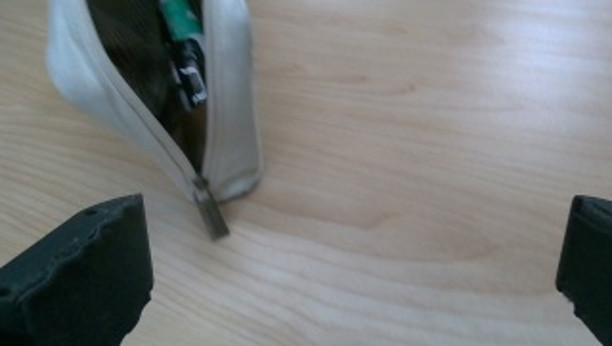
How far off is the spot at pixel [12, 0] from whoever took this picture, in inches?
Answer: 16.7
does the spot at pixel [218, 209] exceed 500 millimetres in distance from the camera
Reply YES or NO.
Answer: NO
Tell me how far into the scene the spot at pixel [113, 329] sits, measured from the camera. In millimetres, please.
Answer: 75
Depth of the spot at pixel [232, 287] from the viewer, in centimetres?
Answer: 19.8
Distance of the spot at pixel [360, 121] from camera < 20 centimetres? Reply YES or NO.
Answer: NO
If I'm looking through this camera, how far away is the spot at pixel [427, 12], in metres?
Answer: 0.314
